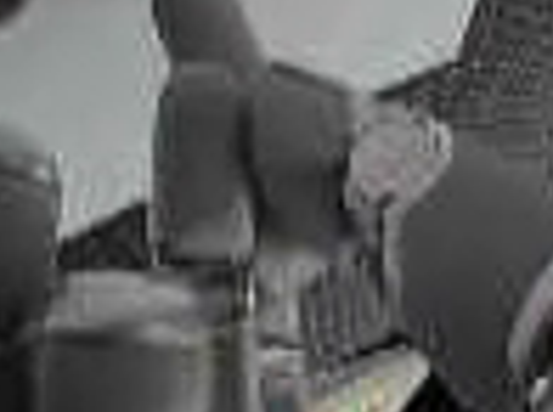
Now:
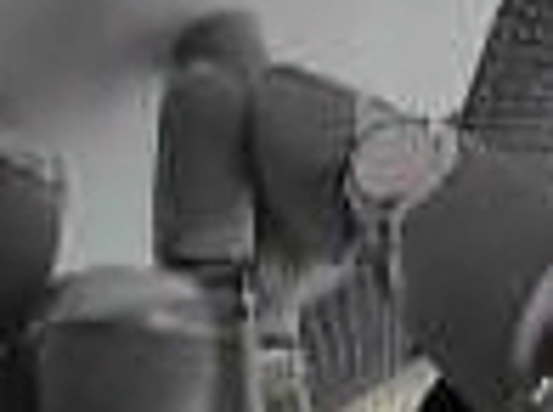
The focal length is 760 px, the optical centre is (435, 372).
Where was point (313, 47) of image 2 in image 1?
out of view
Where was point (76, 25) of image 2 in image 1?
out of view
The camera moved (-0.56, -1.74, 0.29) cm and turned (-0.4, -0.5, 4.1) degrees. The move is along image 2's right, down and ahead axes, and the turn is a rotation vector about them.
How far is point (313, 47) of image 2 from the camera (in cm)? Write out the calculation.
Same point in image 1: out of view, so can't triangulate
Depth by eye ≈ 15.9 cm
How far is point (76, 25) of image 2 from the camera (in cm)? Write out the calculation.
Same point in image 1: out of view, so can't triangulate
Depth by eye ≈ 10.4 cm
